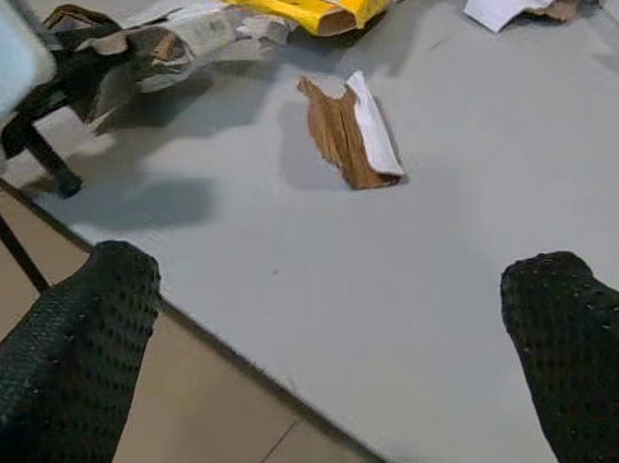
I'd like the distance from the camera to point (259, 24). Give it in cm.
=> Approximately 34.9 centimeters.
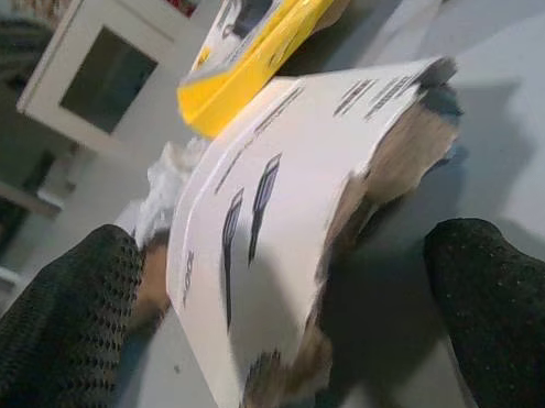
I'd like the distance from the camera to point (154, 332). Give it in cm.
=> Approximately 20.8 centimeters.
